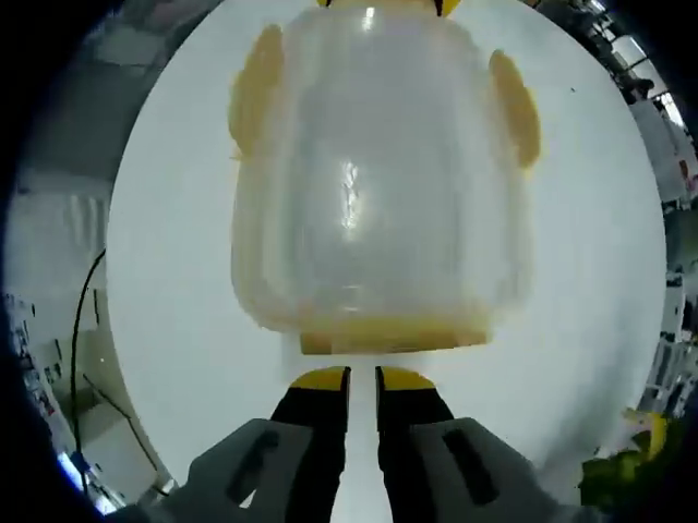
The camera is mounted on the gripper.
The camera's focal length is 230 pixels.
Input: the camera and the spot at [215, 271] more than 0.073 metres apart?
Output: yes
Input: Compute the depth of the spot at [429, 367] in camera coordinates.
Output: approx. 0.134 metres
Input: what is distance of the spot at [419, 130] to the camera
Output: approx. 0.134 metres
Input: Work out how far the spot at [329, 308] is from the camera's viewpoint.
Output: approx. 0.132 metres
